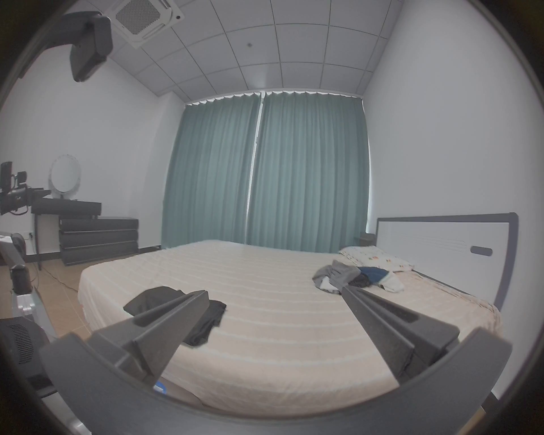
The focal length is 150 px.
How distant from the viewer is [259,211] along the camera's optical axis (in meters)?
2.049

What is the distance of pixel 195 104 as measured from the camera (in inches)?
89.31

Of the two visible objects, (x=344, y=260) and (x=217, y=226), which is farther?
(x=217, y=226)

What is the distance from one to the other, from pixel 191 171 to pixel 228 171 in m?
0.695

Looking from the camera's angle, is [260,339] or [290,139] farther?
[290,139]

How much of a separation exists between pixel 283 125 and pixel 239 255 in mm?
1929

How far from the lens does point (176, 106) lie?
2.083m

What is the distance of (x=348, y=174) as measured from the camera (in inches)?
73.68

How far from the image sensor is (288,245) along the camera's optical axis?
1.987 metres

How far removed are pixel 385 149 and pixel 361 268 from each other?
1.516 metres

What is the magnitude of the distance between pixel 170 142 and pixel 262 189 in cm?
201.6

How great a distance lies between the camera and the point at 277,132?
6.611 ft

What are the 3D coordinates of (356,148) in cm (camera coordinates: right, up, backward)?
(124.4, 100.7, -184.3)

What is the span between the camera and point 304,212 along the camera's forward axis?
1962 mm

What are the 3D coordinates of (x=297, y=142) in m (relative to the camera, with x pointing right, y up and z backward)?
(0.381, 1.093, -1.970)

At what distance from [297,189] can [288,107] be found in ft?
4.478

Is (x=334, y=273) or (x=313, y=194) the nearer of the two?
(x=334, y=273)

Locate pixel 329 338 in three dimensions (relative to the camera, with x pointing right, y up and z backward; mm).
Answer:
(174, -361, -349)

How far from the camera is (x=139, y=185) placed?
1849 millimetres

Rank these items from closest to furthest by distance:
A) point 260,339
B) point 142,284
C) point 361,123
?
1. point 260,339
2. point 142,284
3. point 361,123

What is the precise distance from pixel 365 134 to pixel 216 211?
2572mm

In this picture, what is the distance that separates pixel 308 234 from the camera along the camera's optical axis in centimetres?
195.3

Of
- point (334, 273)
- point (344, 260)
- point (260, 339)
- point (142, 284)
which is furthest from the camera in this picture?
point (344, 260)
